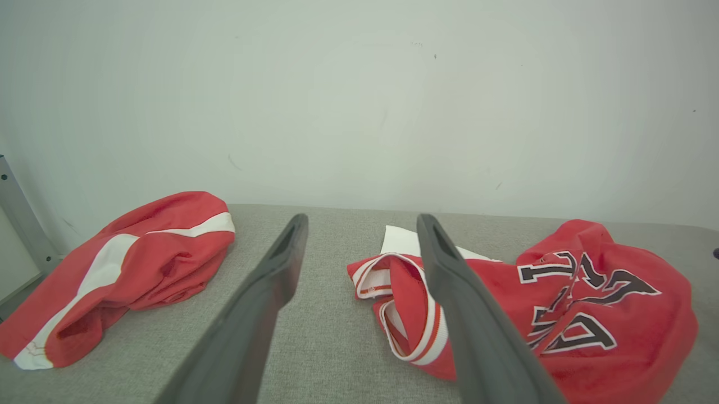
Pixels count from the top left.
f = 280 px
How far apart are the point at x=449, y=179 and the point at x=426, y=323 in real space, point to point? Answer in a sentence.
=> The real-world distance between the point at x=449, y=179 and the point at x=426, y=323 is approximately 43.4 cm.
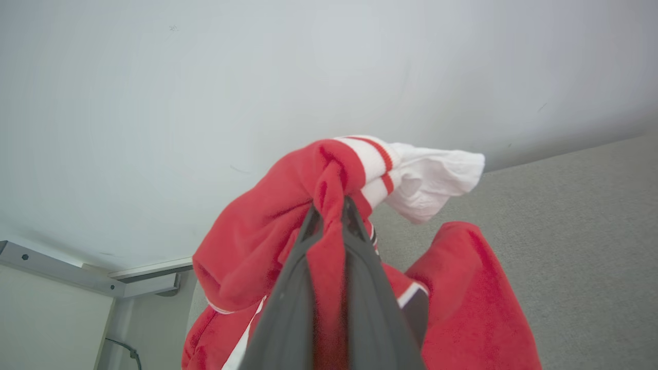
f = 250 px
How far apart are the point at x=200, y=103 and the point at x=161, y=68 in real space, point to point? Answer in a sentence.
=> The real-world distance between the point at x=200, y=103 and the point at x=161, y=68 is approximately 5.9 cm.
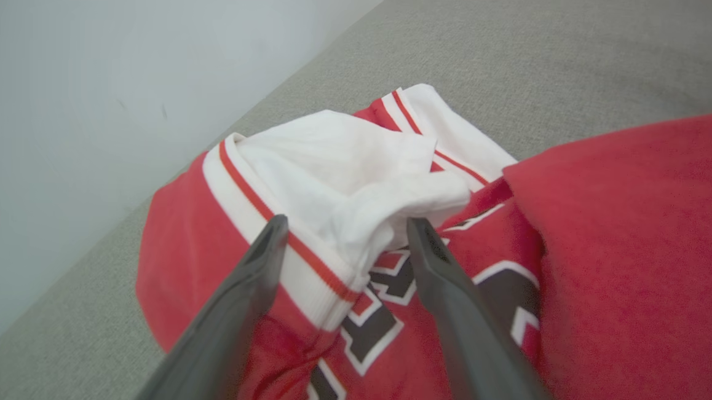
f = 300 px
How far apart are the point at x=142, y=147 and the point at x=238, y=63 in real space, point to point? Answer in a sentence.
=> The real-world distance between the point at x=142, y=147 and the point at x=238, y=63 is approximately 17.9 cm.
